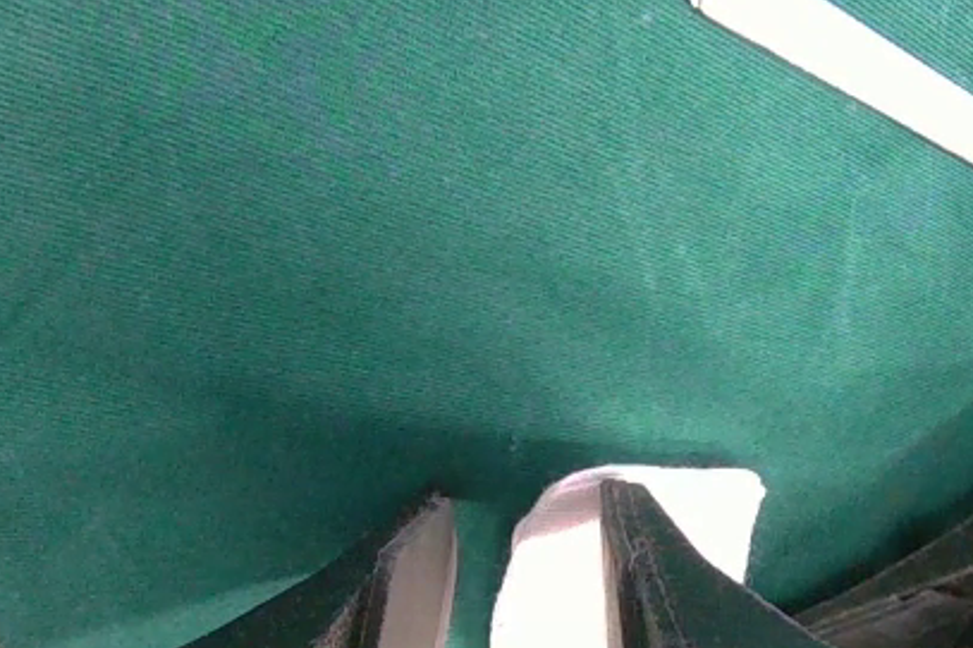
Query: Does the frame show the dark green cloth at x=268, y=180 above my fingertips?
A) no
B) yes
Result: B)
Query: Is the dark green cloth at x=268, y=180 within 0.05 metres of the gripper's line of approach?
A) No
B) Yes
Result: A)
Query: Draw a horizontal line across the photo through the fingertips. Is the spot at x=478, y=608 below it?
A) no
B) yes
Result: B)
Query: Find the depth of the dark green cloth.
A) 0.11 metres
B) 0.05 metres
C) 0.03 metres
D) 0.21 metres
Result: A)
